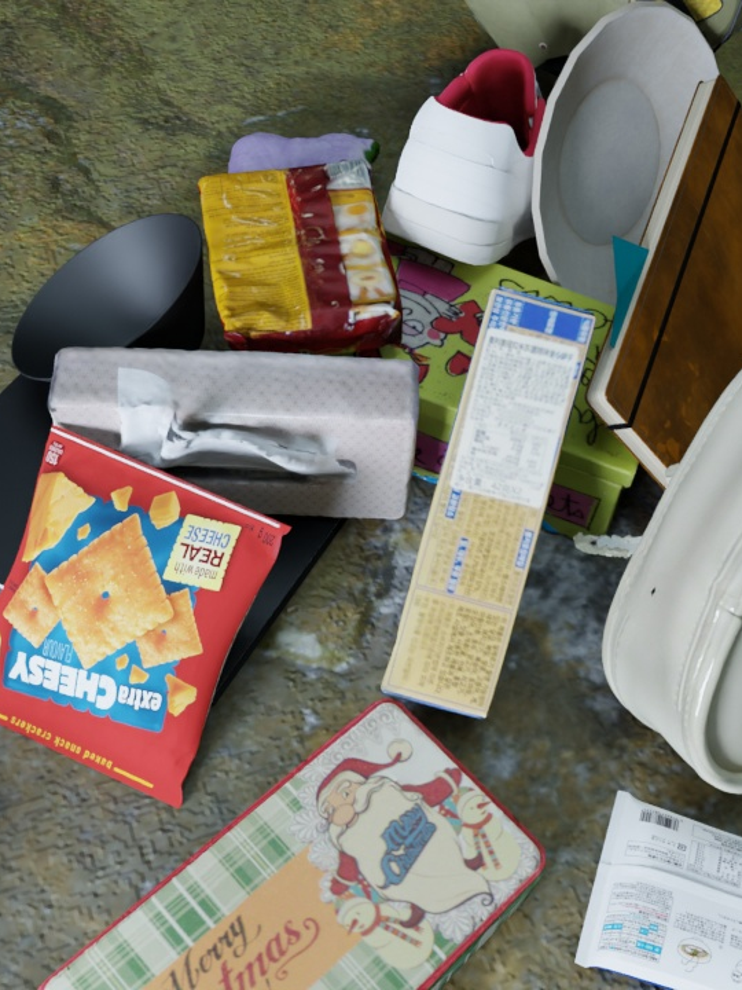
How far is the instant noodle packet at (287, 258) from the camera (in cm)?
68.8
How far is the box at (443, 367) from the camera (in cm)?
73.0
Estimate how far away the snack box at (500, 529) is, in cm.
63.2
